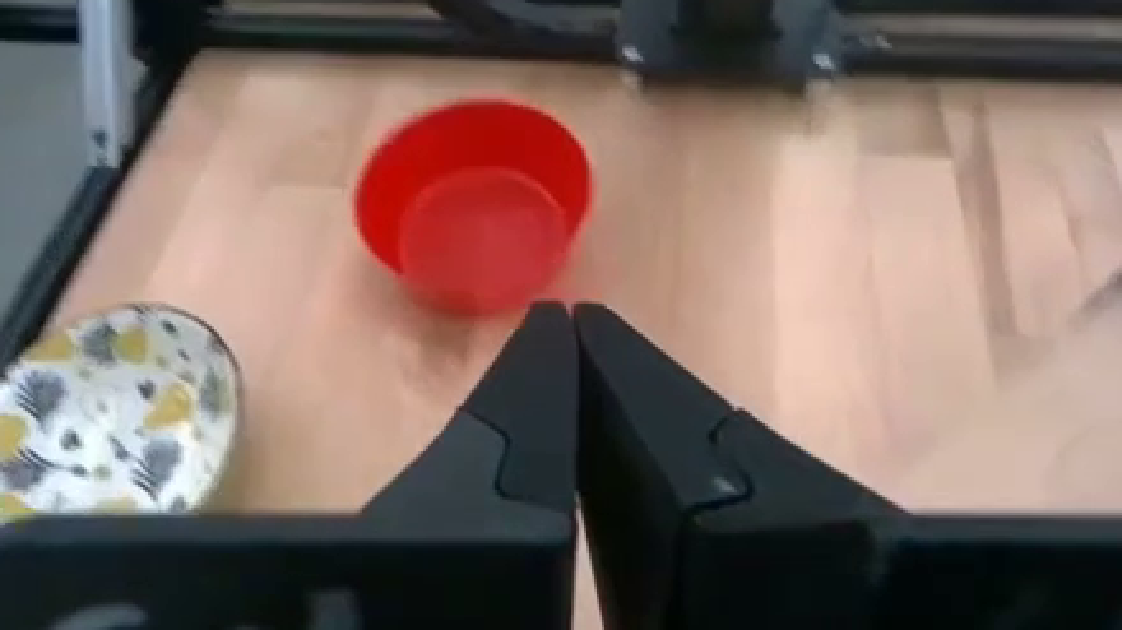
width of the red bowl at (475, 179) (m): 0.118
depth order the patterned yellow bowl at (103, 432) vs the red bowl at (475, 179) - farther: red bowl
